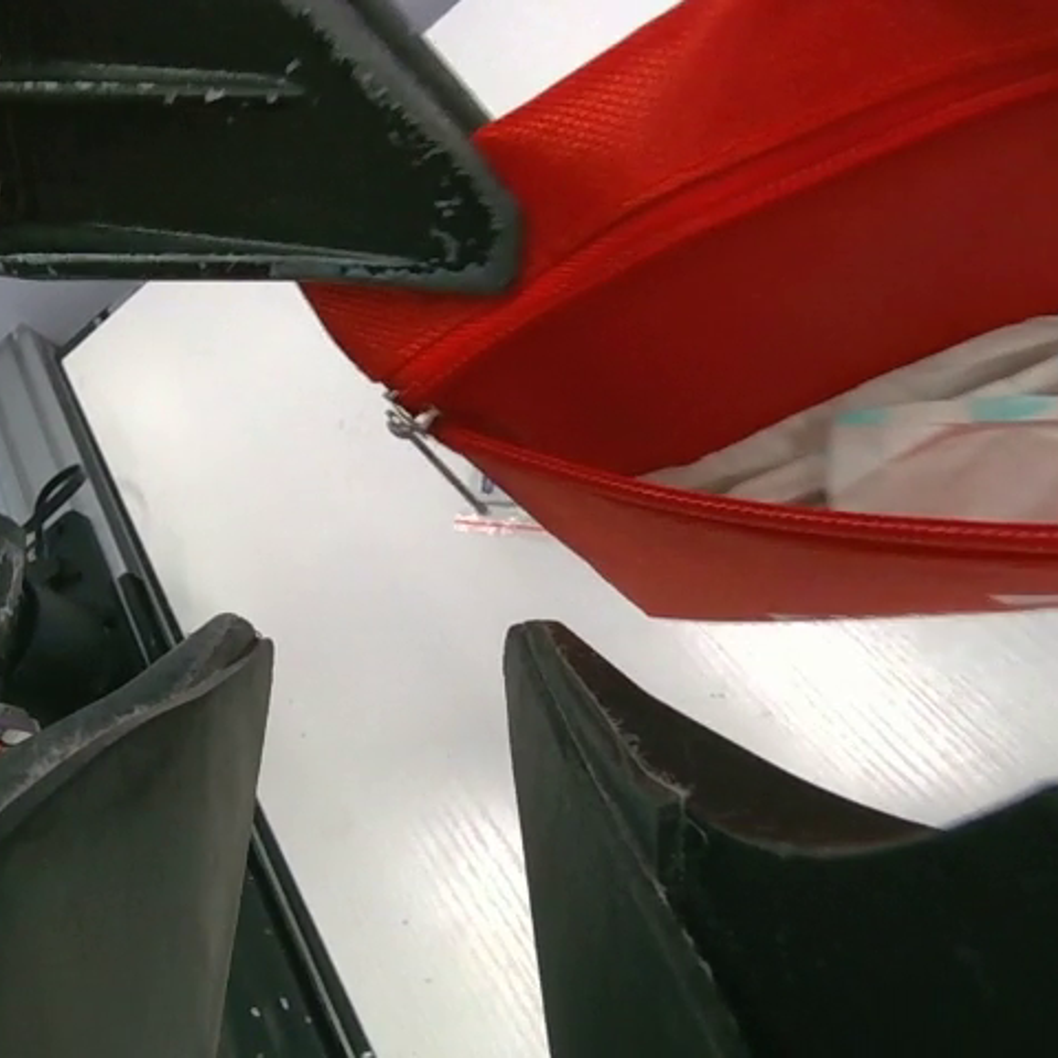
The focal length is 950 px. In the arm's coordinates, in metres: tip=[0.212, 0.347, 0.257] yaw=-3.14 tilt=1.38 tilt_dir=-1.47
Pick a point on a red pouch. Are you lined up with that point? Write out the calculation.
Red pouch: pixel (838, 181)
Where the gripper would land if lowered straight down: (704, 861)
Error right in the picture ≈ 0.076 m
Error up in the picture ≈ 0.036 m
Picture right, in the arm's axes = (cos(yaw), sin(yaw)) = (cos(-3.14), sin(-3.14)) = (-1.000, -0.002)
Picture up, in the arm's axes = (-sin(yaw), cos(yaw)) = (0.002, -1.000)
Move = error right · picture right + error up · picture up = 0.076 · (-1.000, -0.002) + 0.036 · (0.002, -1.000) = (-0.076, -0.036) m
Goal = tip + move = (0.212, 0.347) + (-0.076, -0.036) = (0.136, 0.311) m
Distance to move = √((-0.076)² + (-0.036)²) = 0.084 m
Lined up (within 0.02 m)? 0.084 ≥ 0.02, so no
